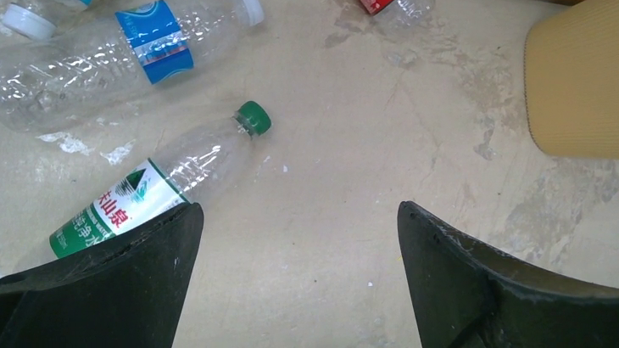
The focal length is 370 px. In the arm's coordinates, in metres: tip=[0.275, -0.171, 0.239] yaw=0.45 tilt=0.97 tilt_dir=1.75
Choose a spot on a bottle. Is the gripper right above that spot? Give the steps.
Bottle: at (51, 81)
Where the gripper would land: (225, 188)
Error right in the image ≈ -0.143 m
Error up in the image ≈ 0.089 m
Image right, in the arm's axes = (cos(yaw), sin(yaw)) = (cos(0.45), sin(0.45)) = (0.900, 0.435)
Image up, in the arm's axes = (-sin(yaw), cos(yaw)) = (-0.435, 0.900)
Move = error right * image right + error up * image up = -0.143 * (0.900, 0.435) + 0.089 * (-0.435, 0.900) = (-0.167, 0.018) m
Target = tip + move = (0.275, -0.171) + (-0.167, 0.018) = (0.108, -0.153) m
Length of the move = sqrt((-0.167)^2 + 0.018^2) = 0.168 m
Lined up (within 0.02 m)? 0.168 >= 0.02, so no
